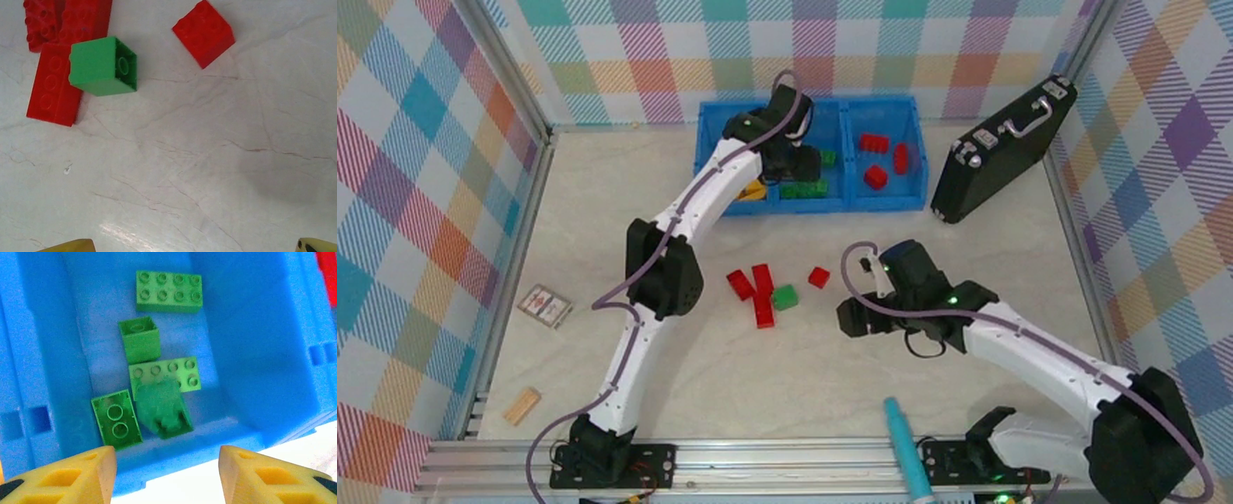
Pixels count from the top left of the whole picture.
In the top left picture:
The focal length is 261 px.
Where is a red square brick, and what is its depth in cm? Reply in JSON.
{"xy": [204, 32], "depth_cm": 17.6}
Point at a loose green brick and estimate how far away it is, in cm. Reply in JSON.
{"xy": [103, 65], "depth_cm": 18.5}
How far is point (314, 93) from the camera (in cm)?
17.0
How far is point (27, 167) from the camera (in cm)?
23.8
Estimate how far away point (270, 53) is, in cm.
18.0
